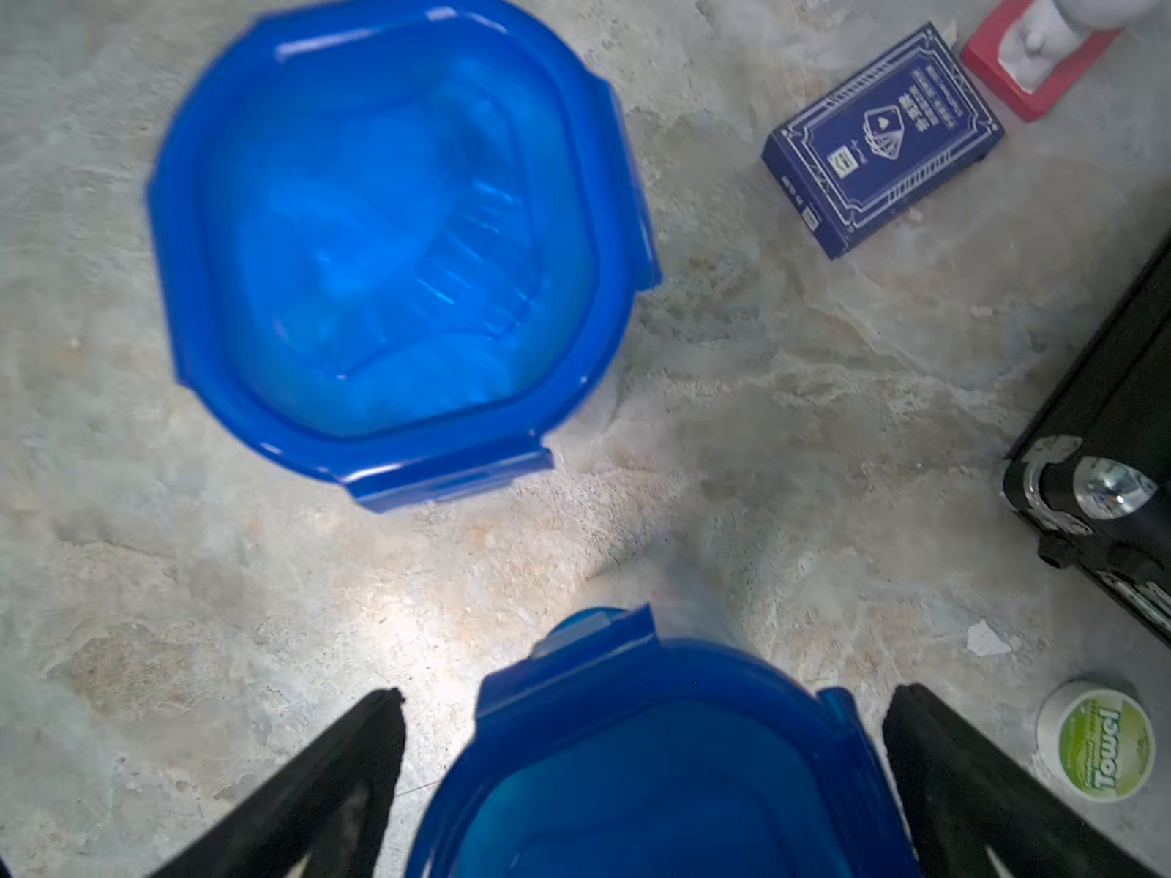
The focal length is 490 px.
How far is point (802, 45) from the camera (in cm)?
24.5
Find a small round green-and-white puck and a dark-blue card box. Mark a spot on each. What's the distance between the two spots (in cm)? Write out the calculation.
Small round green-and-white puck: at (1097, 742), depth ≈ 21.9 cm
Dark-blue card box: at (882, 140), depth ≈ 22.1 cm
Offset in the image plane ≈ 26.8 cm
Depth offset = 22.1 − 21.9 = 0.2 cm
Distance = √(offset in the image plane² + depth offset²) = √(26.8² + 0.2²) = 26.8 cm
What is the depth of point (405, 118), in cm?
9.5
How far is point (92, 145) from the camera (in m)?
0.239
